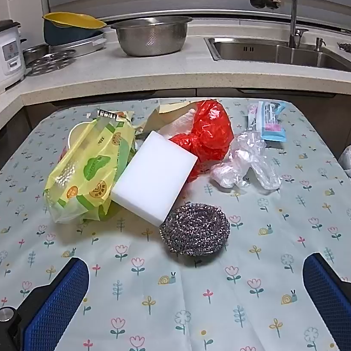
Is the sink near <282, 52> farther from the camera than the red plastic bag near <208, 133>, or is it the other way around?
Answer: the sink
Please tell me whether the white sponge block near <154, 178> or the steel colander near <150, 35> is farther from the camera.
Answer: the steel colander
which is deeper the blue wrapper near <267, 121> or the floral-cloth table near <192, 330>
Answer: the blue wrapper
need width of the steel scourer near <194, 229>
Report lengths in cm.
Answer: about 7.7 centimeters
